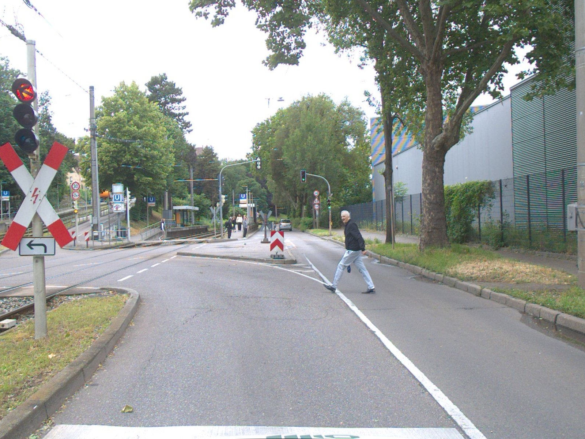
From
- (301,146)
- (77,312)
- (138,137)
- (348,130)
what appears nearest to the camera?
(77,312)

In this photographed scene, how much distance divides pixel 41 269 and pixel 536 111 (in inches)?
852

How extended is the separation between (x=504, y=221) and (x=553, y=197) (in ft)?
13.7

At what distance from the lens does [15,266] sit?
23203mm

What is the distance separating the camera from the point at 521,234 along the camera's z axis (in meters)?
23.0

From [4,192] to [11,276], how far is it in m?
52.2

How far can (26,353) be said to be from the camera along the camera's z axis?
637 centimetres

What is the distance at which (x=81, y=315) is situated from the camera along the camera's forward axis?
8661 millimetres

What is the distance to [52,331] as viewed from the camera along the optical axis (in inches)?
294

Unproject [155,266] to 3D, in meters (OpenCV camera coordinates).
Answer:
(-4.55, 1.50, 19.57)

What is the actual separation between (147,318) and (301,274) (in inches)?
333

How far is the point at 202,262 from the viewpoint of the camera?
70.4ft

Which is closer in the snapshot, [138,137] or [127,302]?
[127,302]

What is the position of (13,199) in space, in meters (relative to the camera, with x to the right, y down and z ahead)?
(-35.06, -2.35, 73.67)

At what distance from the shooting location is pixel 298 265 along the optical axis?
20.7 m

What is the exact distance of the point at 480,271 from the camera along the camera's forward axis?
1464cm

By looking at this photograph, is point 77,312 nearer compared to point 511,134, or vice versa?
point 77,312

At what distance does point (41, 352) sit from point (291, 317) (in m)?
4.07

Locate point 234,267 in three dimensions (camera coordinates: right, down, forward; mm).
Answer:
(-1870, 1483, 19036)

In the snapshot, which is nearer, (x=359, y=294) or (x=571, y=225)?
(x=571, y=225)

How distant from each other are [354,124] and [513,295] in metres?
63.7

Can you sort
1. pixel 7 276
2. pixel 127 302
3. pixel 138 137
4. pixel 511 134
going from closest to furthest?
pixel 127 302 < pixel 7 276 < pixel 511 134 < pixel 138 137

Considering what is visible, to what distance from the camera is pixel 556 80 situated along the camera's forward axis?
50.7 feet
